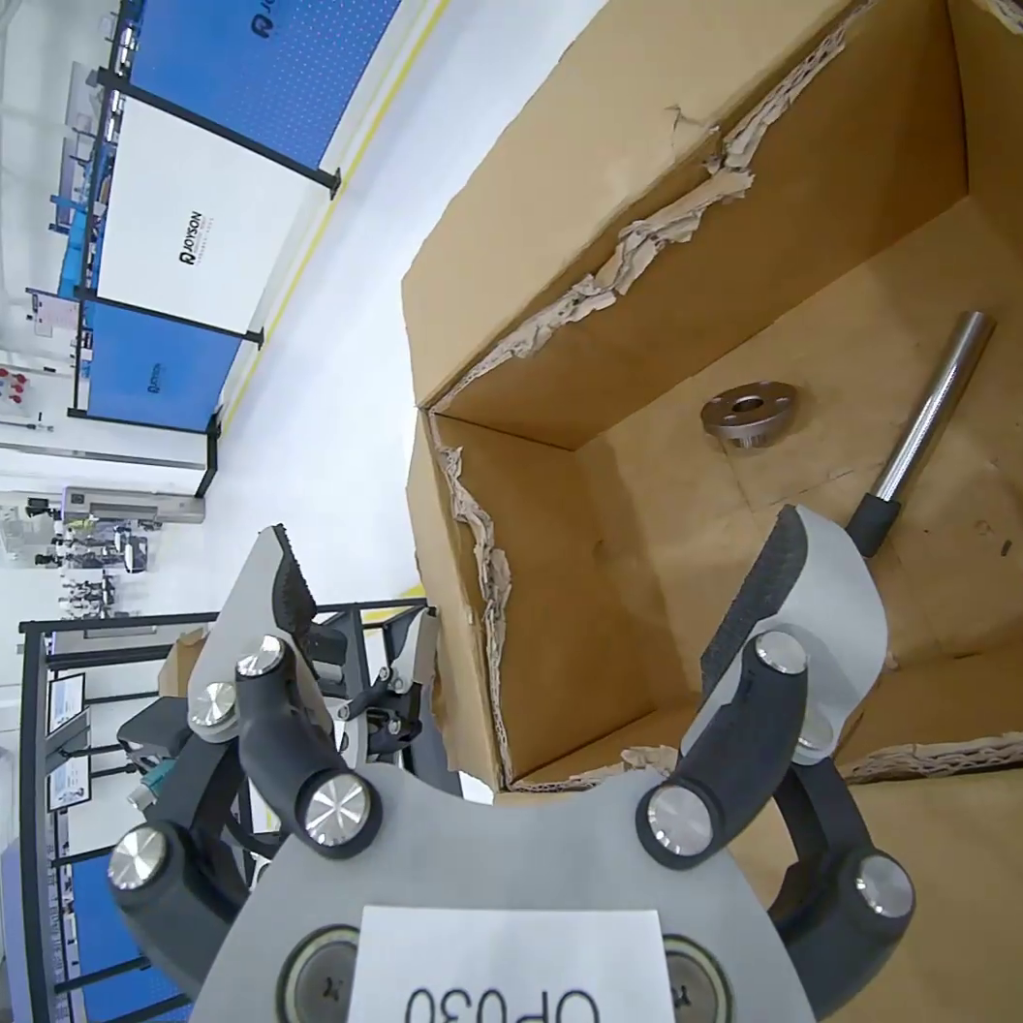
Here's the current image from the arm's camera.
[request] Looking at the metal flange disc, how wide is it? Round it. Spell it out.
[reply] two inches
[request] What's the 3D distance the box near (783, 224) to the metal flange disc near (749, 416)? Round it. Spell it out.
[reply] four inches
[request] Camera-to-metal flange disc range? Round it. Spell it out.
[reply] eleven inches
